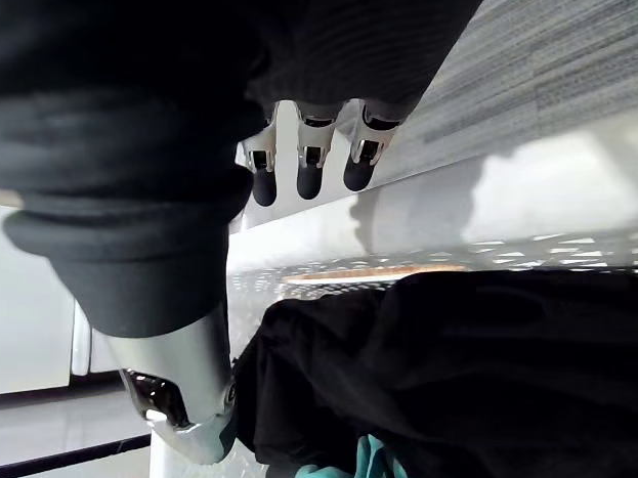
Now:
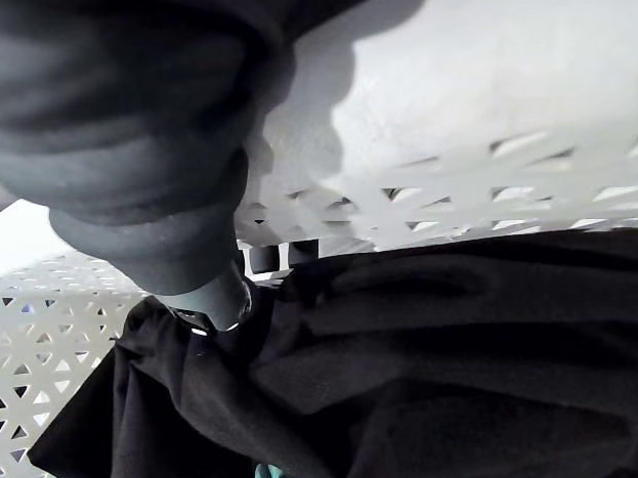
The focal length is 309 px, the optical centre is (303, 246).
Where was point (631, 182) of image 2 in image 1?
out of view
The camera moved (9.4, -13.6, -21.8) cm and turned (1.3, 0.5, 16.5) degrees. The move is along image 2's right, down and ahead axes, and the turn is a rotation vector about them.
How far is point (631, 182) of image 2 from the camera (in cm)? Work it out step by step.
In image 1: out of view, so can't triangulate
Depth ~ 8.0 cm
